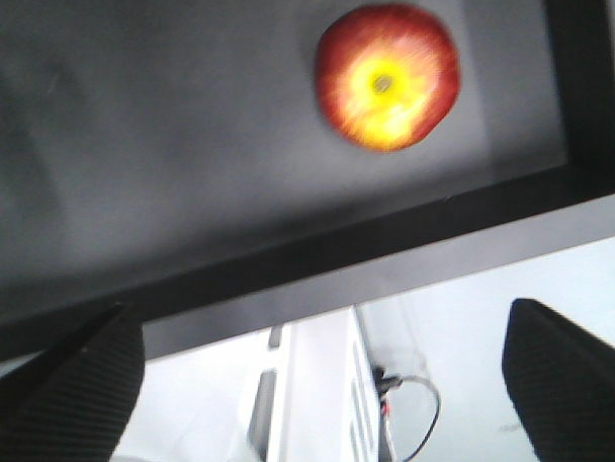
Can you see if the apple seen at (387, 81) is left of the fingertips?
No.
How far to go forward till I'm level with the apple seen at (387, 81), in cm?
14.2
